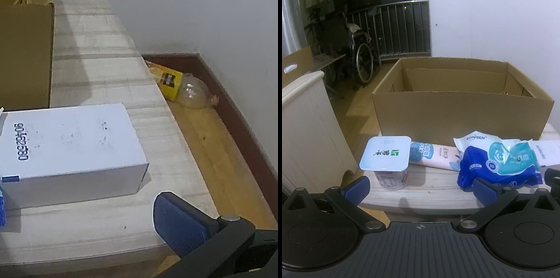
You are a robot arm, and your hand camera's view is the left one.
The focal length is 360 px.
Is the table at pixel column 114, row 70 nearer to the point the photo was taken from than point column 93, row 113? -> No
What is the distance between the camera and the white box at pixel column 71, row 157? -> I'd estimate 22.7 centimeters.
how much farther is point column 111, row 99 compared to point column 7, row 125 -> Approximately 8.1 centimeters.
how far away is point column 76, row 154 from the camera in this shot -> It's 23.0 centimeters away.
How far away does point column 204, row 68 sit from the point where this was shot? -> The camera is 112.3 centimeters from point column 204, row 68.
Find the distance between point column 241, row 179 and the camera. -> The camera is 97.8 centimeters from point column 241, row 179.
